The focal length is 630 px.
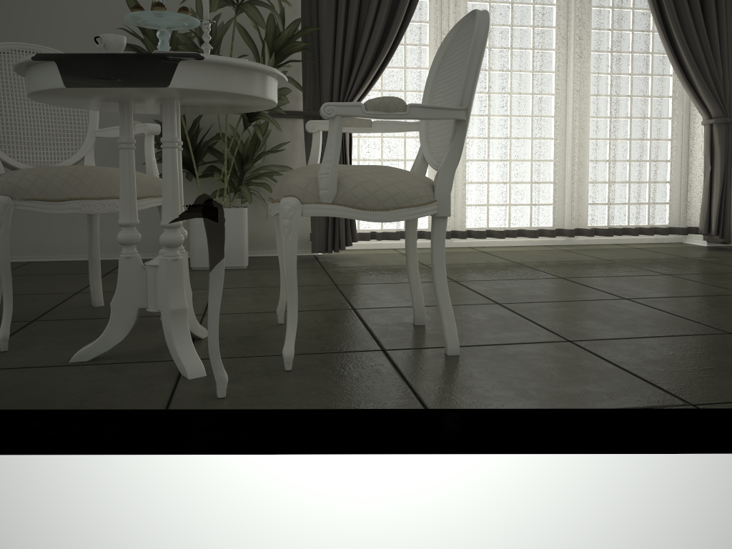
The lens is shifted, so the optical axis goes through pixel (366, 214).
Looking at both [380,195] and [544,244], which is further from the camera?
[544,244]

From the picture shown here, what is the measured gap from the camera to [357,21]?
13.8 ft

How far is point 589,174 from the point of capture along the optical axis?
4576 millimetres

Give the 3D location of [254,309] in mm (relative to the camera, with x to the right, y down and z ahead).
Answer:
(-449, 381, 2532)

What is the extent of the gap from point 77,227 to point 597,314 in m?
3.22

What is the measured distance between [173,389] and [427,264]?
244cm

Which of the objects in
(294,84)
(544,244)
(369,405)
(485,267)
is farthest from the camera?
(544,244)

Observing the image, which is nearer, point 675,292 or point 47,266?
point 675,292

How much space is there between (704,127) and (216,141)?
11.6ft

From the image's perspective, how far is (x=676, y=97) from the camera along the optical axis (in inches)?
182

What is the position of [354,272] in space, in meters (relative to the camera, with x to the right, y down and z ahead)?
(-0.07, 0.32, 3.52)

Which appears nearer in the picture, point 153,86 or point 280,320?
point 153,86

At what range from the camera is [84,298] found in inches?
109

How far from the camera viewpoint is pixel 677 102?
464cm

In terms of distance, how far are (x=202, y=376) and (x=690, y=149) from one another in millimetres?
4218

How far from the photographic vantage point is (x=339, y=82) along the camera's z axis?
404cm

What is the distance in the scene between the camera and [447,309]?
6.18ft

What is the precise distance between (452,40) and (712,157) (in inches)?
127

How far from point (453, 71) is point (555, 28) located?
2.72 m

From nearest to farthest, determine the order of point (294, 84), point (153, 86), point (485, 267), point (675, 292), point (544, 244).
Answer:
point (153, 86), point (675, 292), point (485, 267), point (294, 84), point (544, 244)

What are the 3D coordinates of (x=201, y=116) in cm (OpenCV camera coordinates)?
(-100, -60, 381)

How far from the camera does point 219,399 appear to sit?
151 centimetres

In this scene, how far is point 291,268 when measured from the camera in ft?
5.62
